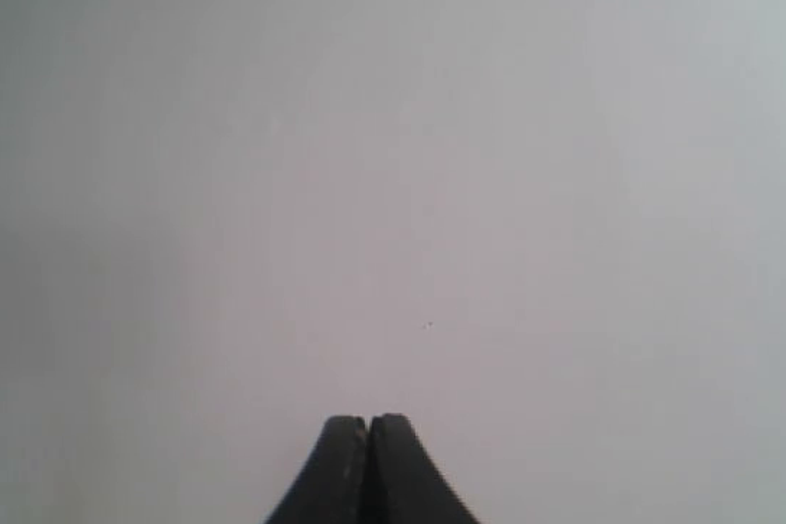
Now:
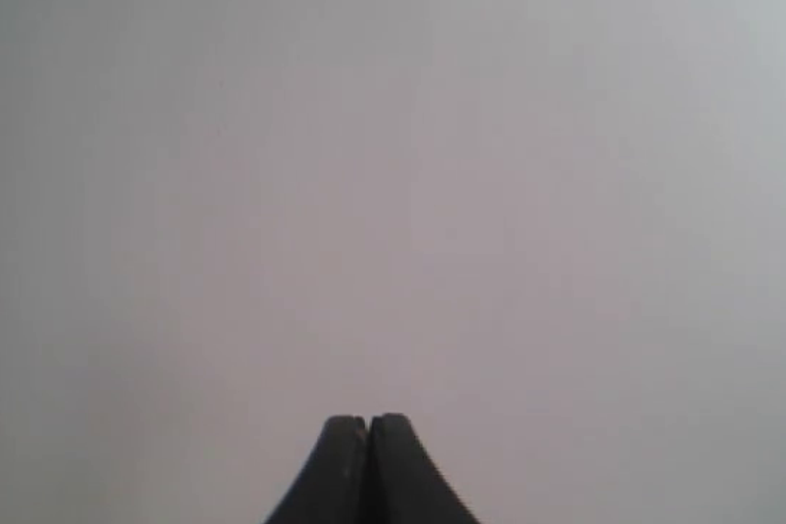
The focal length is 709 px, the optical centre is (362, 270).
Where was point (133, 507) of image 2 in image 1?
out of view
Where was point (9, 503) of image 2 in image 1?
out of view
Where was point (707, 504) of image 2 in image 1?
out of view
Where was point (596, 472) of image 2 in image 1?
out of view
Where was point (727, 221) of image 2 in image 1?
out of view
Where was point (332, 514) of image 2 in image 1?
on the gripper
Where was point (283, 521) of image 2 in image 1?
on the gripper
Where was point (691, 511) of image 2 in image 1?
out of view
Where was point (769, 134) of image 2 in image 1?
out of view
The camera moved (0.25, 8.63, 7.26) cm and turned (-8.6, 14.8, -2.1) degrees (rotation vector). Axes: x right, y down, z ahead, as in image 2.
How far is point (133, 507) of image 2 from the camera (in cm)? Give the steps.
Same point in image 1: out of view, so can't triangulate
Depth by eye ≈ 69.6 cm
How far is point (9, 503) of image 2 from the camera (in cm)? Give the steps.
Same point in image 1: out of view, so can't triangulate
Depth by eye ≈ 69.8 cm
